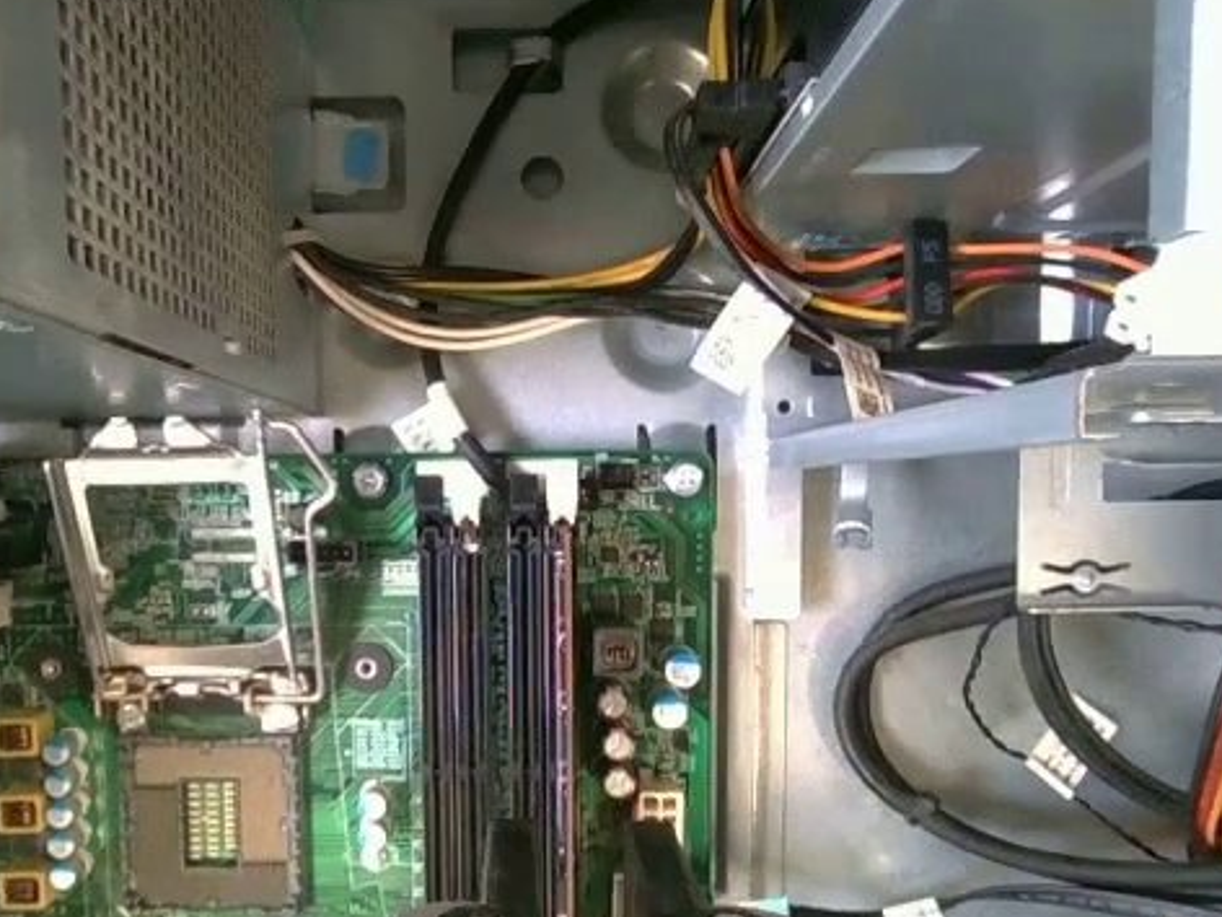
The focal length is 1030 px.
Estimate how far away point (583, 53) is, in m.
0.24
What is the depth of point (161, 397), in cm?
18.0
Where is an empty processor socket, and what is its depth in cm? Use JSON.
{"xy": [213, 806], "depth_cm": 24.1}
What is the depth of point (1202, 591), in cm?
19.2
